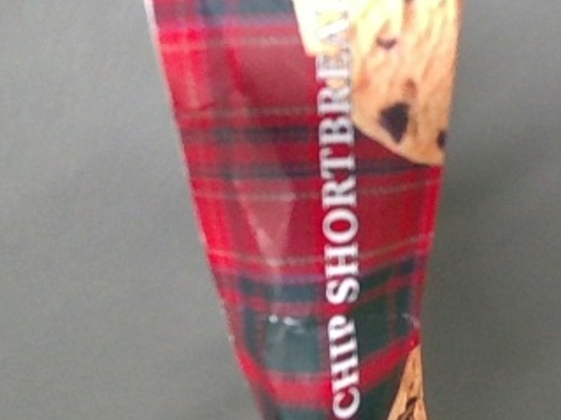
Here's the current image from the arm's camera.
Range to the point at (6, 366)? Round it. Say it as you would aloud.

Thirty-one centimetres.

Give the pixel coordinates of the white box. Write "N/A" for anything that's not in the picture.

N/A

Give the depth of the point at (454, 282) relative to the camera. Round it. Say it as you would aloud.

Twenty-nine centimetres.

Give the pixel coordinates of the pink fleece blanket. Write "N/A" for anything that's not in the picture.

N/A

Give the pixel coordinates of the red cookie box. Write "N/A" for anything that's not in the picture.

(318, 210)

